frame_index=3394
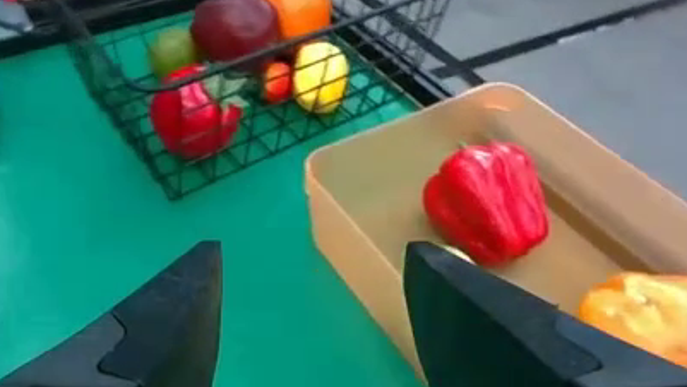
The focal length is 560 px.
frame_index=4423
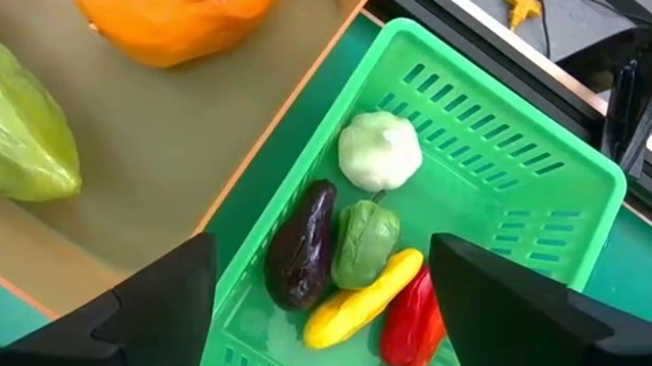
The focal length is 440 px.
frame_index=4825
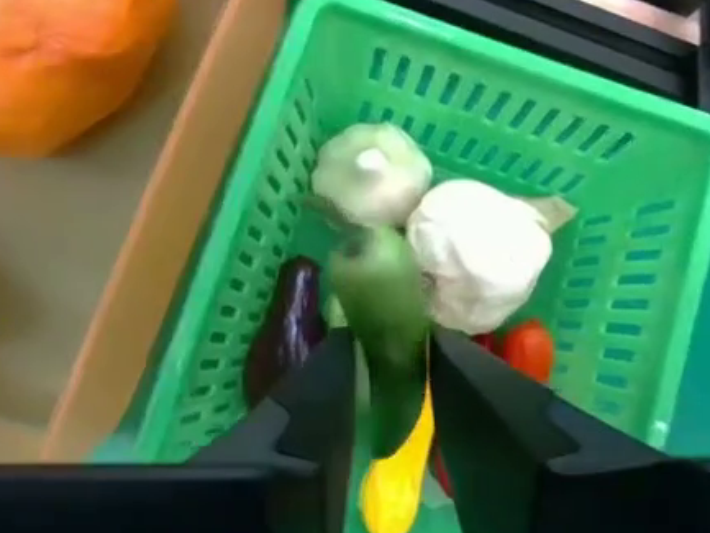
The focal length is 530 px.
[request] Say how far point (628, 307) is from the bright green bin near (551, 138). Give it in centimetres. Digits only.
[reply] 5.2
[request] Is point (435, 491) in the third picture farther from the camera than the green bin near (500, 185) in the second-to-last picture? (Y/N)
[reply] N
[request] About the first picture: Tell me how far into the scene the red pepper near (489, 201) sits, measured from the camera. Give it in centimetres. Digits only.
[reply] 35.6
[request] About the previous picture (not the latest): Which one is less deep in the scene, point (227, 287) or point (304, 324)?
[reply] point (227, 287)
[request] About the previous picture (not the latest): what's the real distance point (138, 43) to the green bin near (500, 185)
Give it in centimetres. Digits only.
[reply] 17.1
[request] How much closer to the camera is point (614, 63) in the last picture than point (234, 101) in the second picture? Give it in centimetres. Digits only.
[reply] 2.8
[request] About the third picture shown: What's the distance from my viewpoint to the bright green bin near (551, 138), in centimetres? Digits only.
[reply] 15.3
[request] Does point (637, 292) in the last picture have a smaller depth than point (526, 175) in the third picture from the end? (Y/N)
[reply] Y
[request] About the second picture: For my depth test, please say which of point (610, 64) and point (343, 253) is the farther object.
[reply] point (610, 64)
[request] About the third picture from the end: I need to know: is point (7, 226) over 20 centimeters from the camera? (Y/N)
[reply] Y
